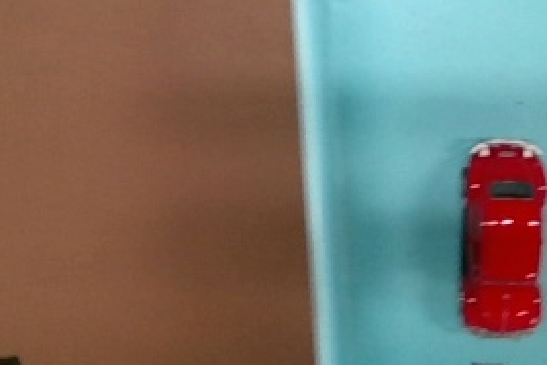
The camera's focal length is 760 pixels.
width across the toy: 0.043 meters
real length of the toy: 0.107 meters
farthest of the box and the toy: the toy
